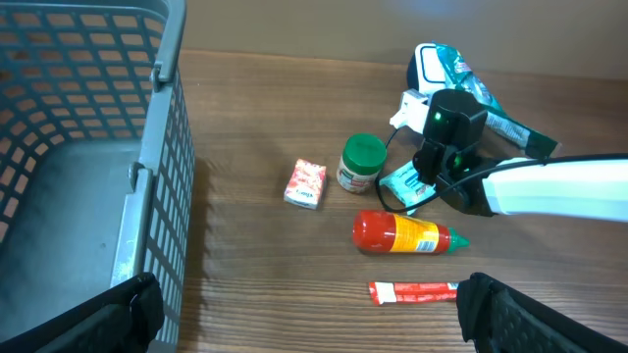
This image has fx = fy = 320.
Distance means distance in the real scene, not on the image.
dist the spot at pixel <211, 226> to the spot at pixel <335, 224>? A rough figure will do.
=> Somewhere around 19 cm.
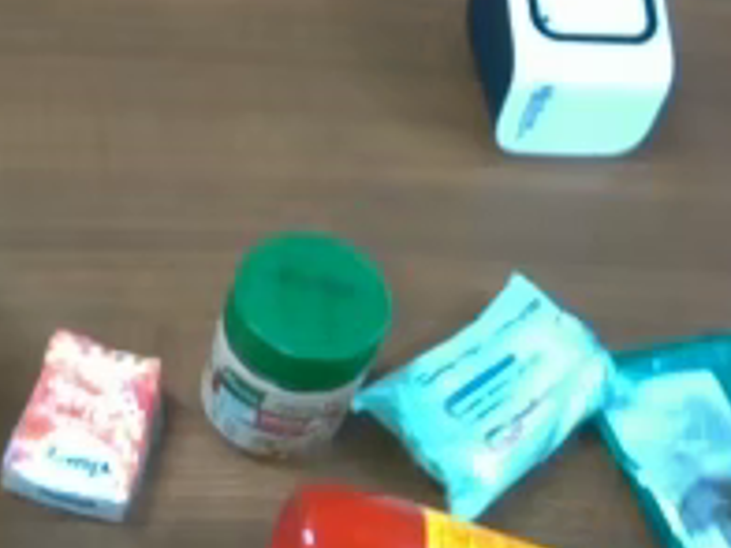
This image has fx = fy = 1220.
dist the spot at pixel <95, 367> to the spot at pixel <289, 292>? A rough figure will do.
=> Somewhere around 9 cm.
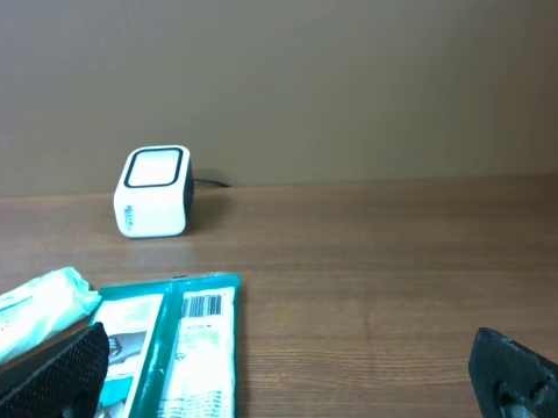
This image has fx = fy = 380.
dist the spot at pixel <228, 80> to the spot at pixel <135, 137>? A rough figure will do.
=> Somewhere around 18 cm.
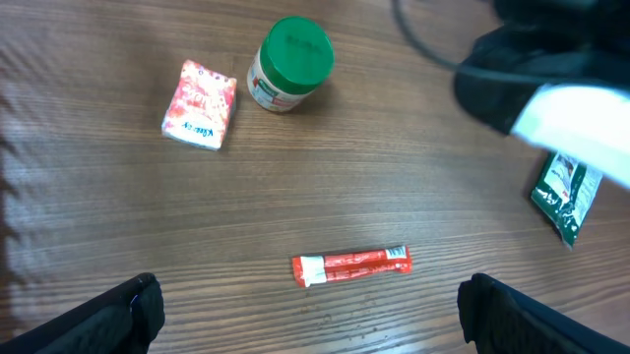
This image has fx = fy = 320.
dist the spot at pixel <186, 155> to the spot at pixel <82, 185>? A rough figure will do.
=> Somewhere around 9 cm.
